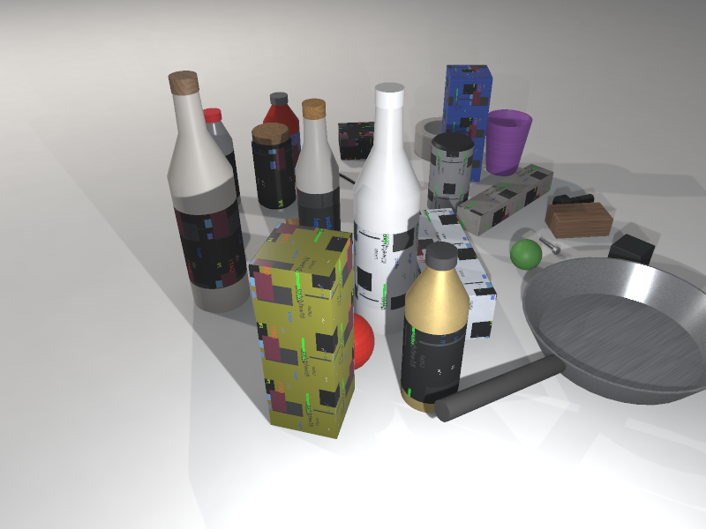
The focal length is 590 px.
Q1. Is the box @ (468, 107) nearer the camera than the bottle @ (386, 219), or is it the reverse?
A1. Going with the bottle.

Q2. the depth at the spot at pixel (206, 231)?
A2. Roughly 70.3 centimetres from the viewpoint.

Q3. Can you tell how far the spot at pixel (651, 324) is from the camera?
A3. 74.5 centimetres, roughly.

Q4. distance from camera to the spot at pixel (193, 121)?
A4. Close to 64.7 centimetres.

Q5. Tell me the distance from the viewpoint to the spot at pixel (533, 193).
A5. It's about 99.0 centimetres away.

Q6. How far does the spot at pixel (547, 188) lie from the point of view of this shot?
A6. The camera is 102.0 centimetres from the spot at pixel (547, 188).

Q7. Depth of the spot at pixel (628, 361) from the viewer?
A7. The camera is 69.2 centimetres from the spot at pixel (628, 361).

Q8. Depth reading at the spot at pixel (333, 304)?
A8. Close to 51.2 centimetres.

